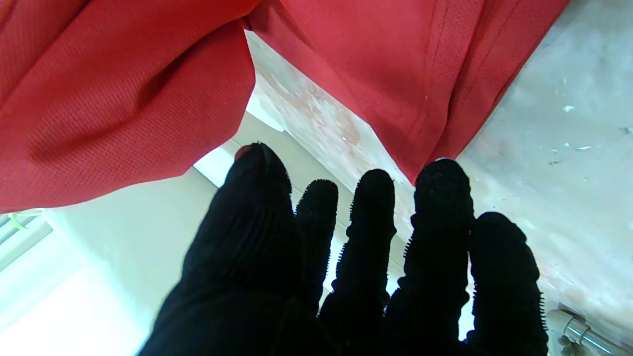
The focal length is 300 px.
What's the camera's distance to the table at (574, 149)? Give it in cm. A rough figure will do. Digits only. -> 13
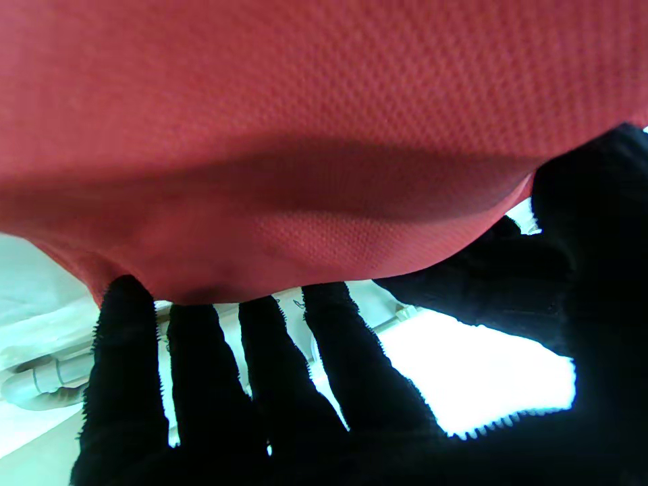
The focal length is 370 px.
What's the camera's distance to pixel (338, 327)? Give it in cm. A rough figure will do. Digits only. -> 11
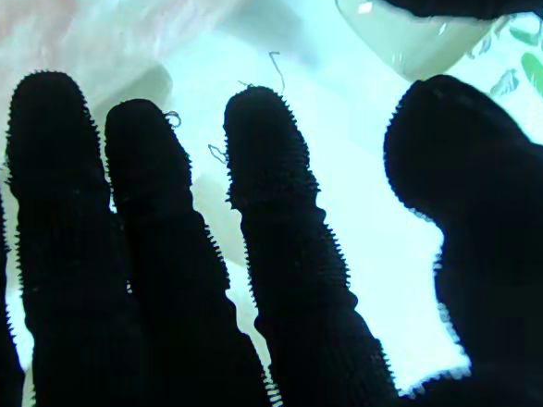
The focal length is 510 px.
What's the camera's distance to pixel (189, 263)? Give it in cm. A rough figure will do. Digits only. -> 11
